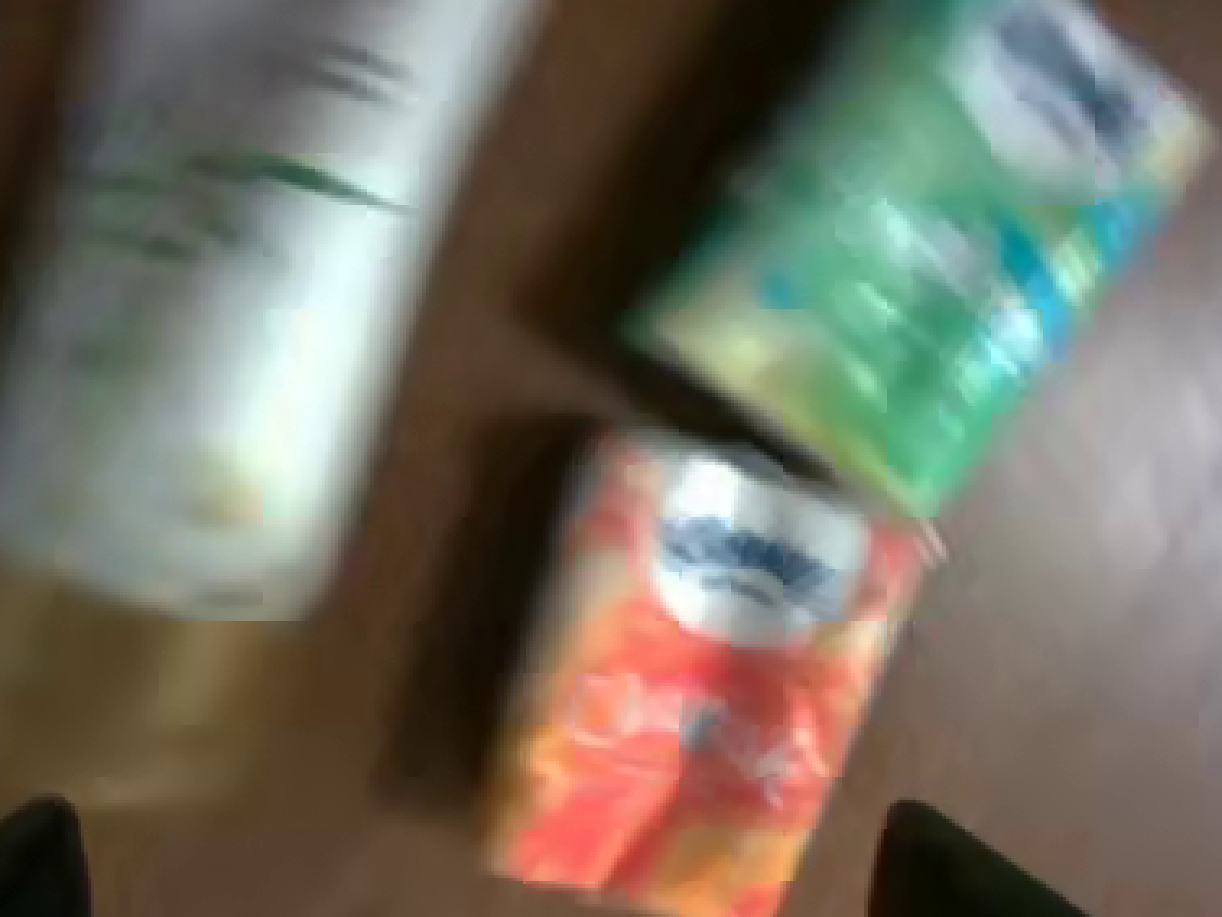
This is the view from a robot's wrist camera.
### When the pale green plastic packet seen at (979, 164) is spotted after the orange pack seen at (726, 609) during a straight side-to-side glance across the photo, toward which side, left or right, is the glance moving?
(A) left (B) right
(B) right

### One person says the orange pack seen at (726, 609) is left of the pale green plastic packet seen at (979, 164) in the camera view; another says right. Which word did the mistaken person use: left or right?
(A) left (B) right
(B) right

